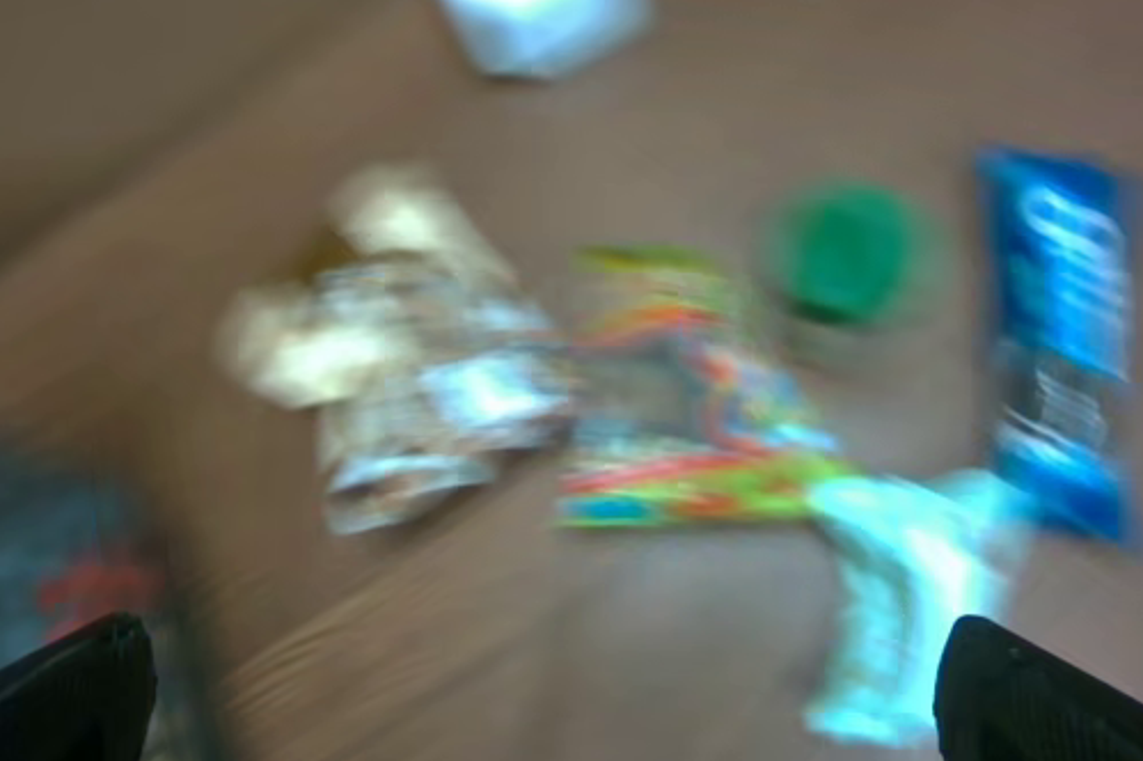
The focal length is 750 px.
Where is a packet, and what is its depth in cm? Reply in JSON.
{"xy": [1059, 200], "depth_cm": 36.0}
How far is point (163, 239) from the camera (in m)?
0.541
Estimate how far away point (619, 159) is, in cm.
46.7
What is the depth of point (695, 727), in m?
0.373
